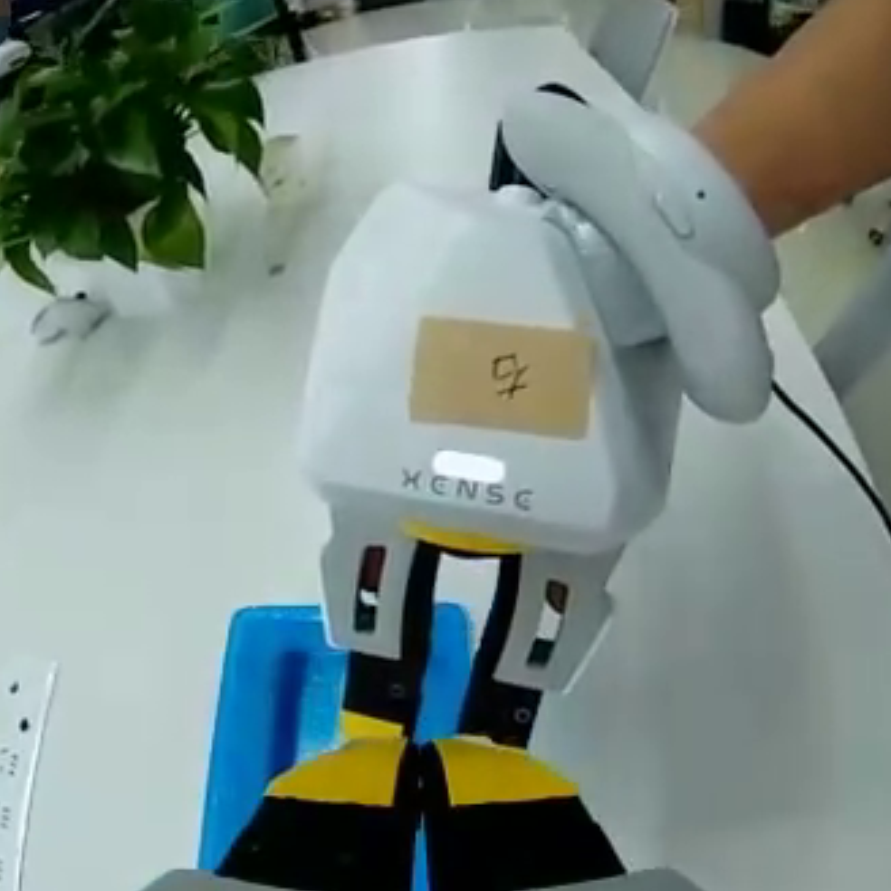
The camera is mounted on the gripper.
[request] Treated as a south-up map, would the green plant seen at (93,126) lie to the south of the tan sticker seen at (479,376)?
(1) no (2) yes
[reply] 2
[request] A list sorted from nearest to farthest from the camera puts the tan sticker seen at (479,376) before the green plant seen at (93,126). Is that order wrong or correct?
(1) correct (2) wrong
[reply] 1
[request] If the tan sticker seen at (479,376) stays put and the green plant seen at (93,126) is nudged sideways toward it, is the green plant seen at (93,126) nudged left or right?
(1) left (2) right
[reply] 2
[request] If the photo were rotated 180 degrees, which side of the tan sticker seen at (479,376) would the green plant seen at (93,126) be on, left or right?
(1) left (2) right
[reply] 2
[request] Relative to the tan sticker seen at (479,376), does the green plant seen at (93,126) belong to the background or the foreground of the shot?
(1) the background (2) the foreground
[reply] 1
